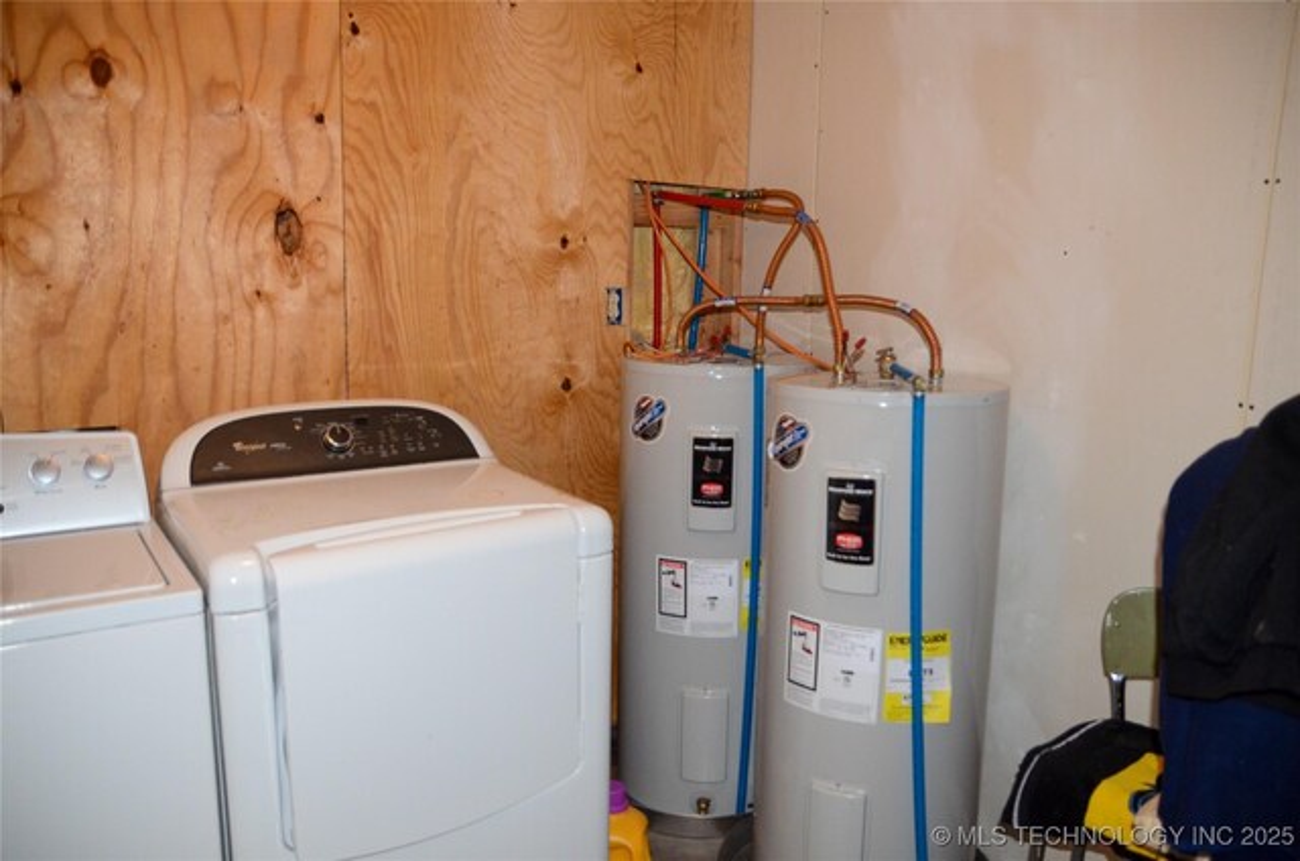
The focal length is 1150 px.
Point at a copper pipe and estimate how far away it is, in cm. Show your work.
Location: (817, 303)
Endpoints: (691, 307), (933, 327)
Size in the image = √((933 - 691)² + (327 - 307)²) = 243 px
True size ≈ 54.0 cm
Depth = focal length × true size / size in the image = 1150 × 54.0 / 243 = 255.6 cm
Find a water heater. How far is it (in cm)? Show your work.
Location: (687, 585)
Endpoints: (683, 829), (691, 362)
Size in the image = √((691 - 683)² + (829 - 362)²) = 467 px
True size ≈ 118.9 cm
Depth = focal length × true size / size in the image = 1150 × 118.9 / 467 = 292.8 cm
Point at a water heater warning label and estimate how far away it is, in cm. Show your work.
Location: (833, 669)
Endpoints: (789, 618), (876, 719)
Size in the image = √((876 - 789)² + (719 - 618)²) = 133 px
True size ≈ 28.8 cm
Depth = focal length × true size / size in the image = 1150 × 28.8 / 133 = 249.0 cm
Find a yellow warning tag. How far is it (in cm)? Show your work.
Location: (929, 677)
Endpoints: (911, 721), (925, 632)
Size in the image = √((925 - 911)² + (721 - 632)²) = 90 px
True size ≈ 19.3 cm
Depth = focal length × true size / size in the image = 1150 × 19.3 / 90 = 246.6 cm
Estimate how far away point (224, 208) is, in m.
2.627
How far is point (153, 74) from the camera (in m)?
2.500
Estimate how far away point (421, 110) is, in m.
2.842
